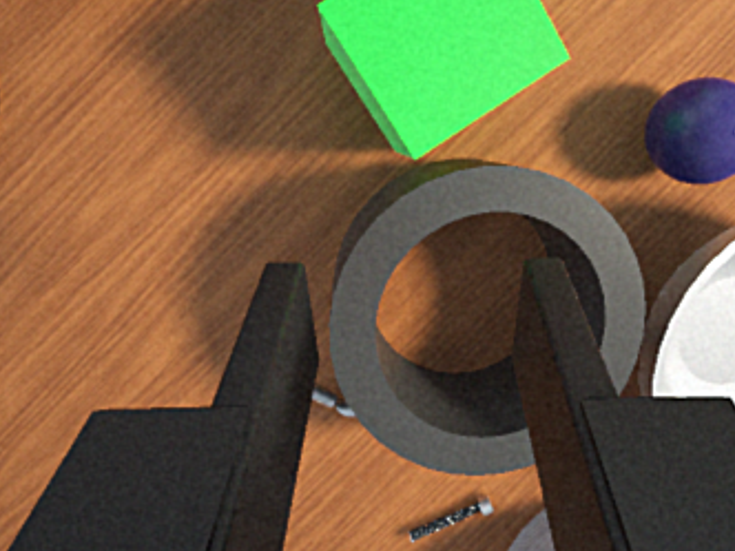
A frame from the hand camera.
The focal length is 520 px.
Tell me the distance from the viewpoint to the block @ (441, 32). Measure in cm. approximately 13.1 cm
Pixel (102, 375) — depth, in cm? approximately 21.6 cm
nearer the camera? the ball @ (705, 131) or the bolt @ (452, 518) the ball
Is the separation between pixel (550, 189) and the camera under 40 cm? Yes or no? yes
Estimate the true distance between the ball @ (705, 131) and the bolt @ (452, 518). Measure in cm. approximately 18.6 cm
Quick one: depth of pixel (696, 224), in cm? approximately 20.9 cm
